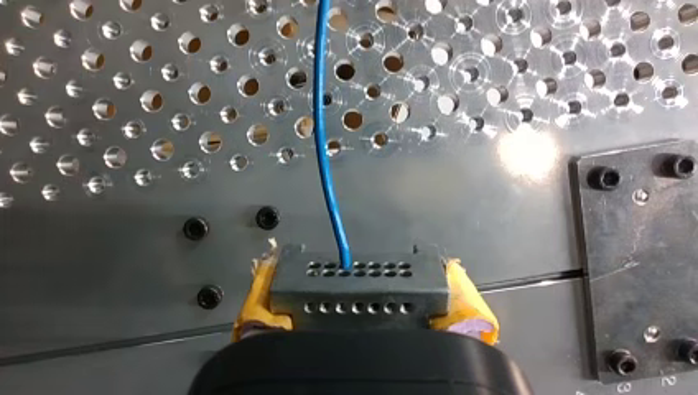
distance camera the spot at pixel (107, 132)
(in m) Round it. Around 0.21 meters.
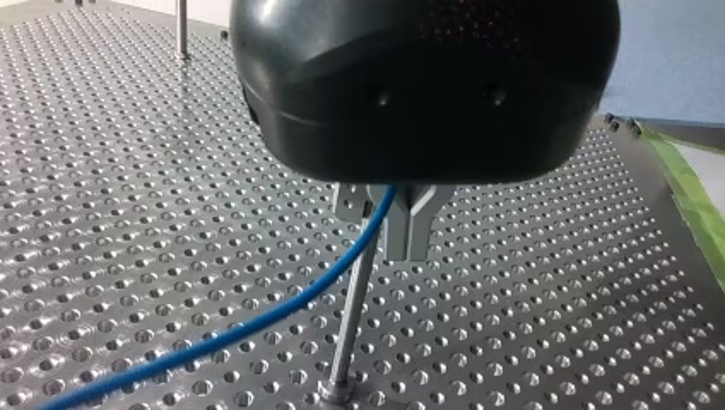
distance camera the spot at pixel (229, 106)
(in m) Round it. Around 0.52 meters.
